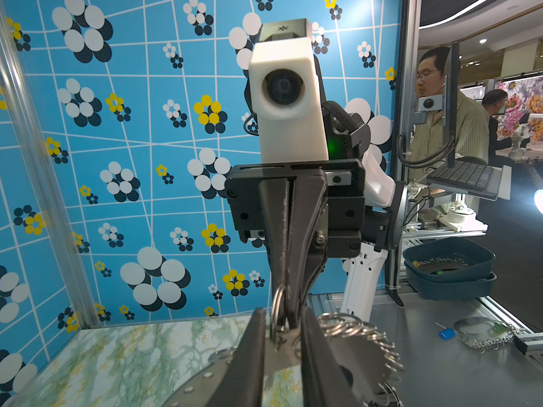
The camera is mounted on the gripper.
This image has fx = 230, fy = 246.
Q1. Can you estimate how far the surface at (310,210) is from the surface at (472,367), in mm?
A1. ~718 mm

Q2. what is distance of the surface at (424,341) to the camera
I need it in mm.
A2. ~621 mm

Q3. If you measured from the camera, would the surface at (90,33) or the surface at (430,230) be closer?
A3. The surface at (90,33)

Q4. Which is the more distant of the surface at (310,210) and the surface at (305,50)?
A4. The surface at (310,210)

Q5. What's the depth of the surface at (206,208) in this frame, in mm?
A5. ~722 mm

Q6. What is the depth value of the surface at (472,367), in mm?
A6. ~549 mm

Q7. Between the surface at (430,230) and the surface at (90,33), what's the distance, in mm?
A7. ~1480 mm

